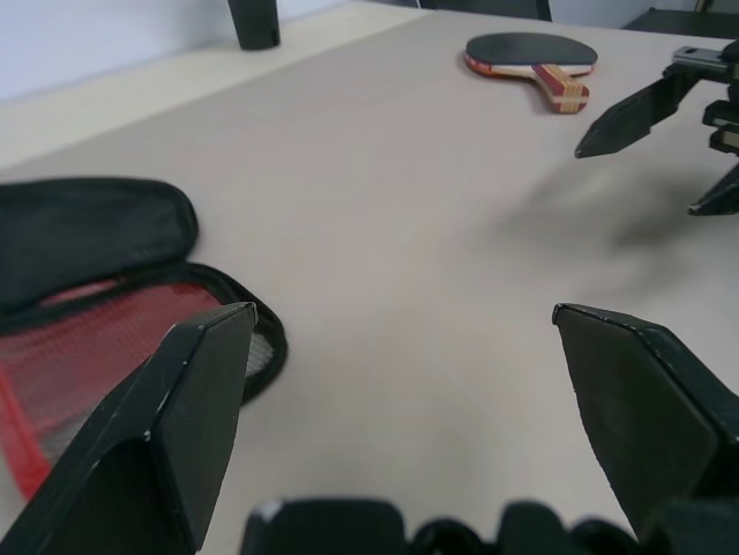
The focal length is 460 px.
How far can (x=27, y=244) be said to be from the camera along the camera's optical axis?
0.280m

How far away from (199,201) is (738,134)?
1.072ft

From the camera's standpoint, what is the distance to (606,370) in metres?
0.082

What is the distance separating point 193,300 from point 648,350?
223 millimetres

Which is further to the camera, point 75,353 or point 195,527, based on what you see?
point 75,353

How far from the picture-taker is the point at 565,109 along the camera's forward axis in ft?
1.307

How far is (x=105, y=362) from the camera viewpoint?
0.216 m

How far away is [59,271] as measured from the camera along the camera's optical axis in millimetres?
260

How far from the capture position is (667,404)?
0.066 meters

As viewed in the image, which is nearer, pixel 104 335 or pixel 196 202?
pixel 104 335

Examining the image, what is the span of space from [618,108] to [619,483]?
0.767 feet

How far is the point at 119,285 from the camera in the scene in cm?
25.5

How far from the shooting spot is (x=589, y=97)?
425 mm

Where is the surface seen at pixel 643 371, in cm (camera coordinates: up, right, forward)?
(-1.5, 4.4, 7.2)

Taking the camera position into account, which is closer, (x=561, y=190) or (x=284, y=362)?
(x=284, y=362)

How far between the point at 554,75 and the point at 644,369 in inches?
17.68

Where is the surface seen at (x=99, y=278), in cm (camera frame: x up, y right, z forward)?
(0.1, -15.2, 25.8)

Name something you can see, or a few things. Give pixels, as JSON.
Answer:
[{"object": "paddle", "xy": [532, 57]}]
